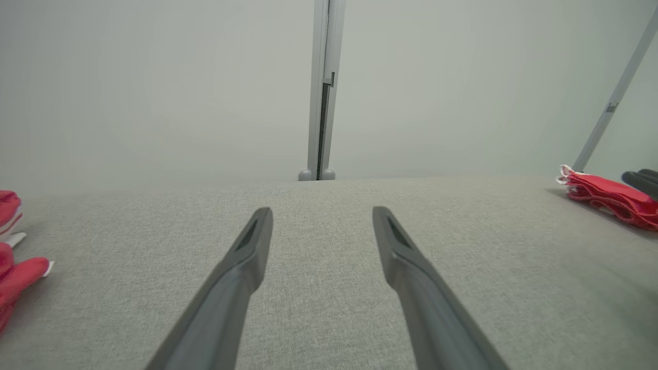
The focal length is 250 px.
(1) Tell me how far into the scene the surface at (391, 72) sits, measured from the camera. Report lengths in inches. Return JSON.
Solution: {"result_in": 25.8}
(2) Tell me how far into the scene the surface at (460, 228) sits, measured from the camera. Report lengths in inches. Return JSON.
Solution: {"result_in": 11.8}
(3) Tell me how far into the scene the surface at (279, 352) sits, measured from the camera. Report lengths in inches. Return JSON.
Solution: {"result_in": 6.4}
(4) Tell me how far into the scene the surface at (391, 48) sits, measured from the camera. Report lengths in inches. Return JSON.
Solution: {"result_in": 24.7}
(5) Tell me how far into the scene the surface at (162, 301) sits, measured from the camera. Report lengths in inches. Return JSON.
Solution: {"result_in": 7.4}
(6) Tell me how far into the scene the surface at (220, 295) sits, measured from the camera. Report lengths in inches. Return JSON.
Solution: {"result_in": 2.5}
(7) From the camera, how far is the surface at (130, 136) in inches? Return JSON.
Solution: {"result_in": 22.9}
